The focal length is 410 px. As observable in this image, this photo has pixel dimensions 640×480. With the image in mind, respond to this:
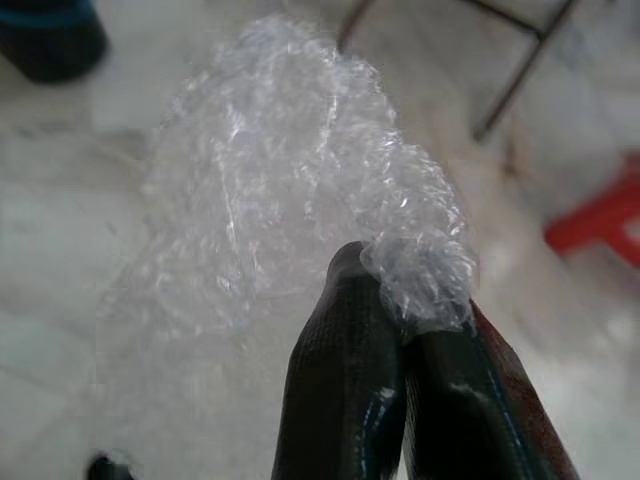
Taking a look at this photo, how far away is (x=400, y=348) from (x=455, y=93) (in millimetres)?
1006

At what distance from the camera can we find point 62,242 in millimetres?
825

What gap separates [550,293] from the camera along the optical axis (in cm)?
82.2

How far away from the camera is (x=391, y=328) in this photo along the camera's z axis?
0.208 ft

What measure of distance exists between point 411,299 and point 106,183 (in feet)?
3.062

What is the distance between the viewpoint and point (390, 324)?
63mm

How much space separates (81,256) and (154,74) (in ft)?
1.518

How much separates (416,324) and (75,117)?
1.067 metres

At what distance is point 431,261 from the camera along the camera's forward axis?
0.069 m

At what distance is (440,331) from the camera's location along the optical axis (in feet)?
0.209

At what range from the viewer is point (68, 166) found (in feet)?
2.864

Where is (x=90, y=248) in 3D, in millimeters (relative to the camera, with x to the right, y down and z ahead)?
(-471, 21, 819)

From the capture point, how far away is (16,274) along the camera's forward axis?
0.811 meters

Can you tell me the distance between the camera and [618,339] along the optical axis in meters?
0.806

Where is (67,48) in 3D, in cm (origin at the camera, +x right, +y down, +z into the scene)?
(-55.5, -41.6, 87.4)

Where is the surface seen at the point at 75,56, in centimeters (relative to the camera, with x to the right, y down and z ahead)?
(-55.4, -41.0, 90.0)

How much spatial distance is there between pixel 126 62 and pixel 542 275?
3.523ft

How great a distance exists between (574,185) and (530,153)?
0.116 metres
